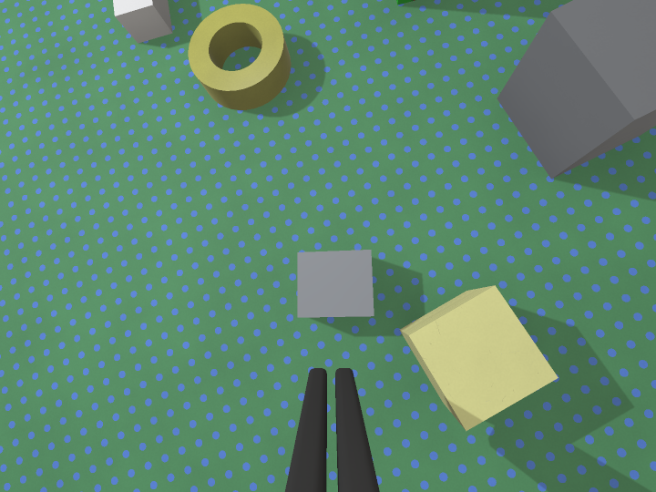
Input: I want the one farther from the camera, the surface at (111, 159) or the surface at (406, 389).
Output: The surface at (111, 159), by depth.
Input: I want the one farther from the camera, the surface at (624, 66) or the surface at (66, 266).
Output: The surface at (66, 266), by depth.
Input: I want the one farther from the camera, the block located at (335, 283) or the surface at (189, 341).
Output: The surface at (189, 341), by depth.
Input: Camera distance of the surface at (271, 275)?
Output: 7.5 inches.
